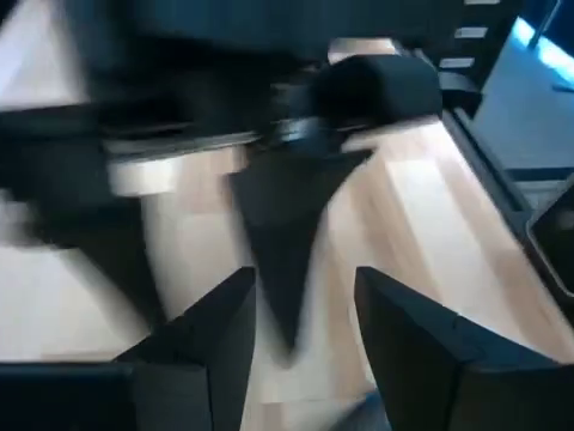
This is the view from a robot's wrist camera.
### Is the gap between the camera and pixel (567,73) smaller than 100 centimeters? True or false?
False.

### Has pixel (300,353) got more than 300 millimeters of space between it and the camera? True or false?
False.

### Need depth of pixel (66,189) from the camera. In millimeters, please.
Around 88 millimeters.

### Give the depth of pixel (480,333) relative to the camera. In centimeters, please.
Around 7 centimeters.

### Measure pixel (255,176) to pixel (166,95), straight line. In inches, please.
Around 2 inches.

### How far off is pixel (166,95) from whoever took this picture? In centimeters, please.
Around 10 centimeters.

